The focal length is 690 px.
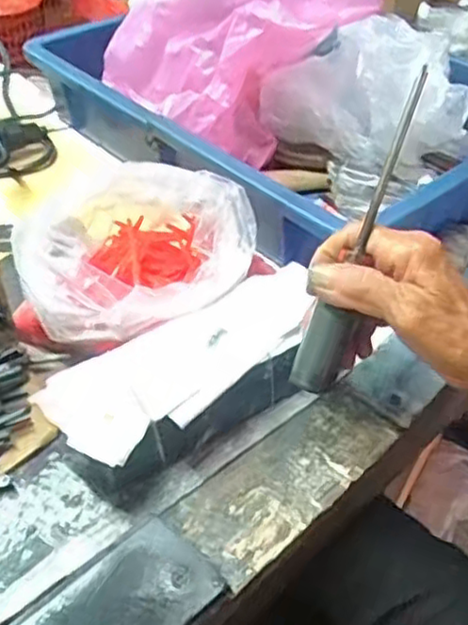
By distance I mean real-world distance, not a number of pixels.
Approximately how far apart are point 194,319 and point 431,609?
0.22m

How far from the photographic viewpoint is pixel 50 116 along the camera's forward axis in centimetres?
71.6

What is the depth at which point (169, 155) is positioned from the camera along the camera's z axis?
0.56m

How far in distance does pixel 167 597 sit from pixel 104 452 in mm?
75

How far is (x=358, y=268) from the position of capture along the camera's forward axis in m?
0.34

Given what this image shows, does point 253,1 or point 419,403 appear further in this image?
point 253,1

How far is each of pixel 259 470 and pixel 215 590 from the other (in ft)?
0.26

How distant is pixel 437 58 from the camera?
0.53 m

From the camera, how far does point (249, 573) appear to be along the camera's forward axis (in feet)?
1.13

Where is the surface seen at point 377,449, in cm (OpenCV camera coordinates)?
(8.4, 8.0, 40.2)

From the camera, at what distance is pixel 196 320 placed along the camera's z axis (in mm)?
417

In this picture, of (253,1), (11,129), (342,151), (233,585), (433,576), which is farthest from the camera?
(11,129)

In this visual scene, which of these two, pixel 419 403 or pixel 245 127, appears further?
pixel 245 127

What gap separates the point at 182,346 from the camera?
0.40 meters

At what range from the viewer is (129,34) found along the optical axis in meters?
0.61

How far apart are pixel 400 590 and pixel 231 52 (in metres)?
0.39

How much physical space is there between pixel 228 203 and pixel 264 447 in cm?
15.5

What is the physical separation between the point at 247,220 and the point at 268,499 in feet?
0.57

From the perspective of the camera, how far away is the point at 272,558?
351 mm

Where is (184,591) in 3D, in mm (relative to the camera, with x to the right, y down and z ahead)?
(-23, 132, 327)

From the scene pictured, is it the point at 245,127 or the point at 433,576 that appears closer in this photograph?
the point at 433,576

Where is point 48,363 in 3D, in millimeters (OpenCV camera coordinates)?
(-119, 33, 453)

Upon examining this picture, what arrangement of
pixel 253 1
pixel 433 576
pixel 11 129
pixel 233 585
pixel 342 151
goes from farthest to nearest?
pixel 11 129 > pixel 342 151 > pixel 253 1 > pixel 433 576 > pixel 233 585
